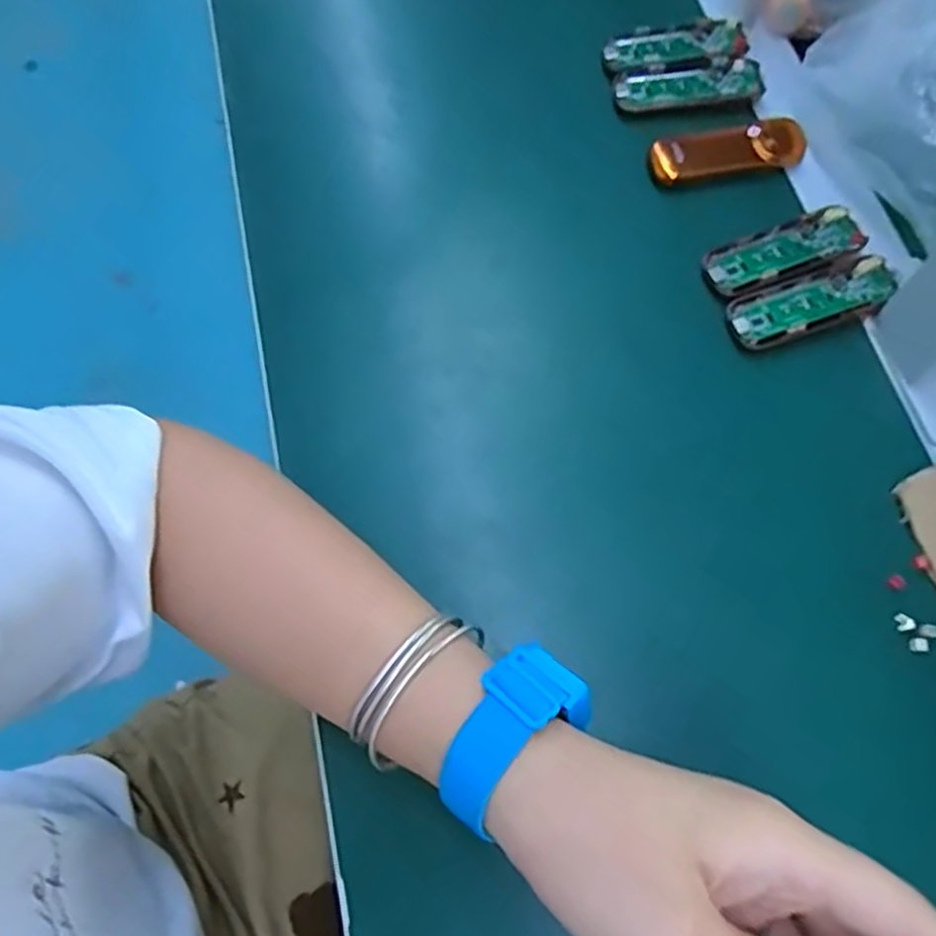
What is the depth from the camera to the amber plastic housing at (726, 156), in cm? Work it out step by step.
Edge pixels: (648, 164), (806, 140)
True span across the line of sight ~ 8.7 cm
Span in the image = sqrt((806 - 648)**2 + (164 - 140)**2) = 160 px
Focal length ~ 720 px
Depth = focal length * true span / span in the image = 720 * 8.7 / 160 = 39.1 cm
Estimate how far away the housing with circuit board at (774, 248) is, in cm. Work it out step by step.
Edge pixels: (705, 283), (856, 224)
True span across the line of sight ~ 8.2 cm
Span in the image = sqrt((856 - 705)**2 + (283 - 224)**2) = 162 px
Depth = focal length * true span / span in the image = 720 * 8.2 / 162 = 36.4 cm
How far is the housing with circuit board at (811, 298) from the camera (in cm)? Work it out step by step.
Edge pixels: (730, 334), (894, 274)
True span across the line of sight ~ 8.6 cm
Span in the image = sqrt((894 - 730)**2 + (334 - 274)**2) = 175 px
Depth = focal length * true span / span in the image = 720 * 8.6 / 175 = 35.4 cm
